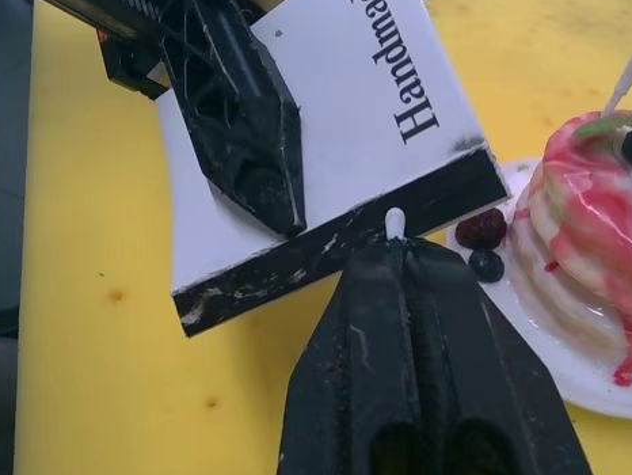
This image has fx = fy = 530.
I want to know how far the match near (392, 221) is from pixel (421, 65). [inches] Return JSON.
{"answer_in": 1.4}

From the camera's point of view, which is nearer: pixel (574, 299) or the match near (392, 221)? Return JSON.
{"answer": "match near (392, 221)"}

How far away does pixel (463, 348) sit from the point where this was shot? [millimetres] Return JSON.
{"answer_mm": 65}

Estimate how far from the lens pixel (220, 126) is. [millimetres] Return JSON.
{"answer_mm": 129}

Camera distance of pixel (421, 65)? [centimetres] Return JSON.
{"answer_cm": 11.2}

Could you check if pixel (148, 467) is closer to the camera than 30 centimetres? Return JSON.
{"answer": true}

